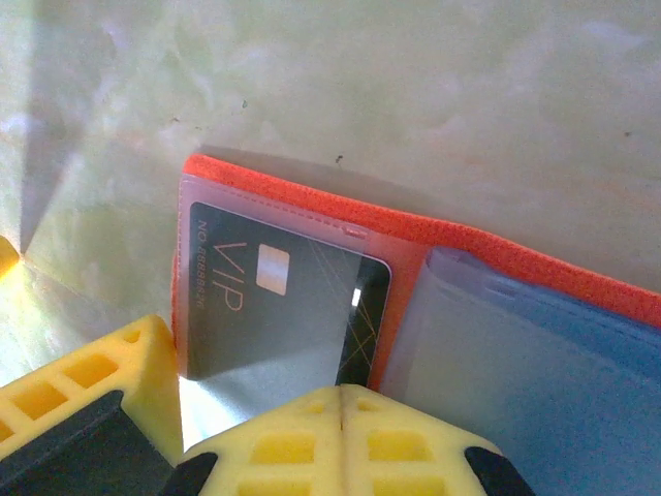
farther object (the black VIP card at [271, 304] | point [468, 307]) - the black VIP card at [271, 304]
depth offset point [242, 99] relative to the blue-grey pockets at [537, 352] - 2.5 cm
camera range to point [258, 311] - 10.3 cm
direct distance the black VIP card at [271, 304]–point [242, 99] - 5.0 cm
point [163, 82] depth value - 10.8 cm
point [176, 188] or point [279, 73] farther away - point [176, 188]
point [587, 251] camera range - 6.9 cm
